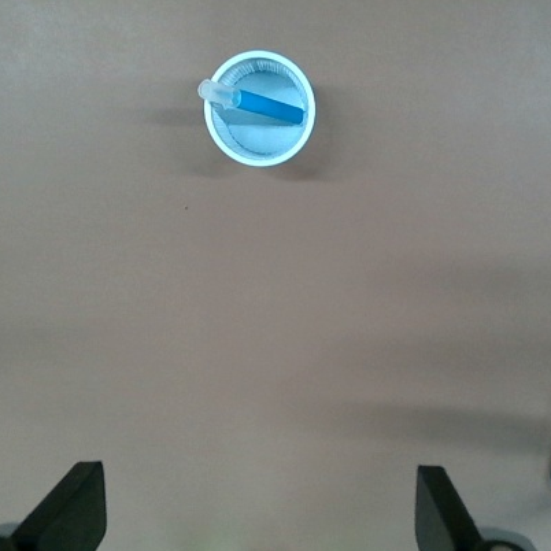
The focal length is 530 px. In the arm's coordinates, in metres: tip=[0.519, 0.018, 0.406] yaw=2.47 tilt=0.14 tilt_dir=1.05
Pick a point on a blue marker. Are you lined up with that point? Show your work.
Blue marker: pixel (256, 102)
Spot straight below the gripper: (278, 245)
Gap right in the picture ~ -0.015 m
Gap up in the picture ~ 0.138 m
Picture right, in the arm's axes = (cos(yaw), sin(yaw)) = (cos(2.47), sin(2.47)) = (-0.783, 0.622)
Picture up, in the arm's axes = (-sin(yaw), cos(yaw)) = (-0.622, -0.783)
Move = gap right * picture right + gap up * picture up = -0.015 * (-0.783, 0.622) + 0.138 * (-0.622, -0.783) = (-0.074, -0.117) m
New position = tip + move = (0.519, 0.018) + (-0.074, -0.117) = (0.445, -0.099) m
Distance to move = sqrt((-0.074)**2 + (-0.117)**2) = 0.138 m
Lined up (within 0.02 m)? 0.138 >= 0.02, so no
